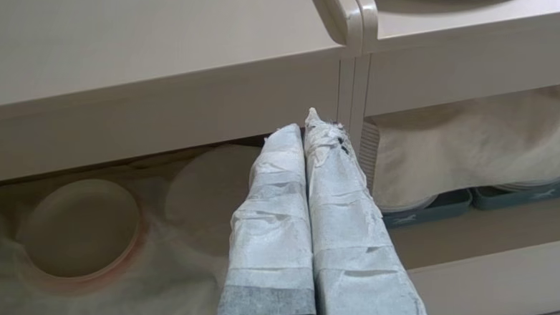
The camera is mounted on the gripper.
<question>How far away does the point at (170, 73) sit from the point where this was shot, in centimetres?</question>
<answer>approximately 39.9 centimetres</answer>
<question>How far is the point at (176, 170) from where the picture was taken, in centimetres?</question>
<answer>approximately 86.2 centimetres</answer>
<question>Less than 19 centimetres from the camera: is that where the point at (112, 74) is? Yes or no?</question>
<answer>no</answer>
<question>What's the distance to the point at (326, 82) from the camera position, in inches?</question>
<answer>approximately 17.3 inches</answer>
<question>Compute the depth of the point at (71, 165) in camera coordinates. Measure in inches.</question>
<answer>approximately 18.0 inches</answer>
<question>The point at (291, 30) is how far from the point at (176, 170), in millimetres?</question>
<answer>approximately 499 millimetres</answer>
